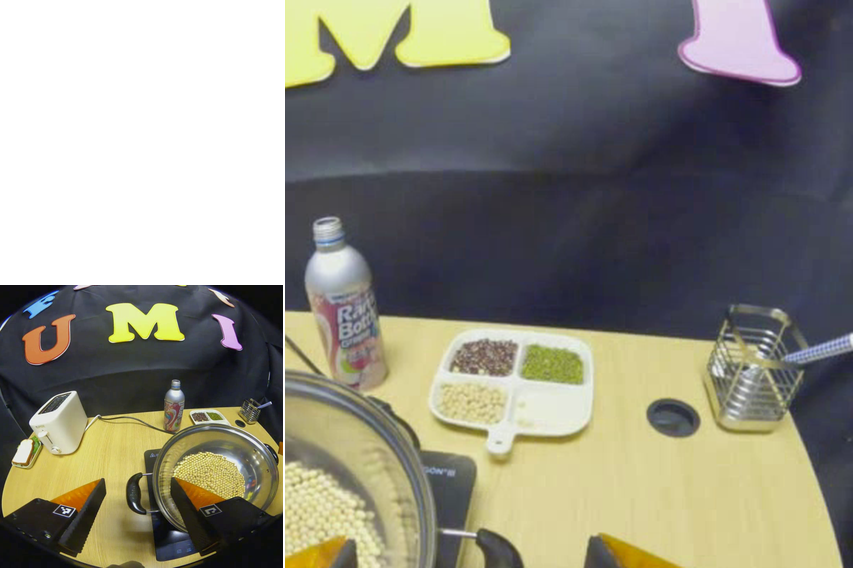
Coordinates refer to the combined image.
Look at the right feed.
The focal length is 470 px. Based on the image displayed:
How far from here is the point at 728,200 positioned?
595 mm

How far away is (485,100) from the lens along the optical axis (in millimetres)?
549

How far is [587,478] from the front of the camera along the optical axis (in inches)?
13.71

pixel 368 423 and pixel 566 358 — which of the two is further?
pixel 566 358

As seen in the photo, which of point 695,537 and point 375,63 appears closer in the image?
point 695,537

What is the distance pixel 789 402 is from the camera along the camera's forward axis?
1.273 feet

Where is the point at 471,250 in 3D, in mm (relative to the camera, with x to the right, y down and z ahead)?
(-134, -57, 641)

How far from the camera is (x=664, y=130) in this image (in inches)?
21.99

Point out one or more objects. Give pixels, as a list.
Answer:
- wire holder (754, 369)

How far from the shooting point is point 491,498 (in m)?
0.32

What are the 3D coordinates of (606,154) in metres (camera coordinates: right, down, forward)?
(0.054, -0.192, 0.578)

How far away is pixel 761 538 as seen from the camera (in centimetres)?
29.5

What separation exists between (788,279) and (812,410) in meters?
0.29

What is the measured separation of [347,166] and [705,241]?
510mm

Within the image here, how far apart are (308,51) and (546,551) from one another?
28.61 inches

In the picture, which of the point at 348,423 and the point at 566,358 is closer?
the point at 348,423

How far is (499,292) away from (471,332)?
0.15 meters

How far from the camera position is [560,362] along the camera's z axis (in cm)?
48.2
